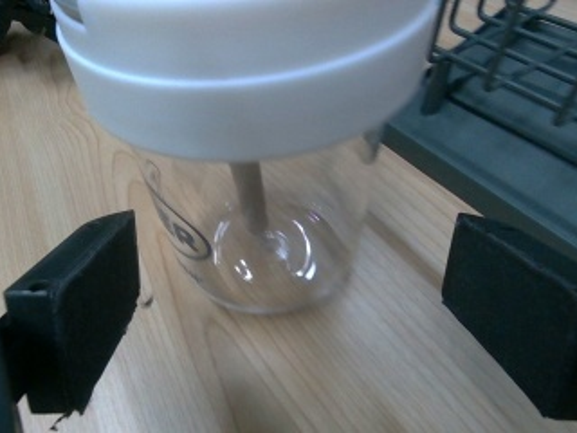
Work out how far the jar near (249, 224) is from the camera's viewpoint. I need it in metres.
approx. 0.110 metres
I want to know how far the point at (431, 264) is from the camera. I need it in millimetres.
approx. 161 millimetres
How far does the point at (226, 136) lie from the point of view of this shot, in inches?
approx. 2.8 inches
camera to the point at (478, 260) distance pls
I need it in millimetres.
approx. 87 millimetres
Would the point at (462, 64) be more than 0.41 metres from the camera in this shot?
no
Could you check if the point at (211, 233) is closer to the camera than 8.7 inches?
yes
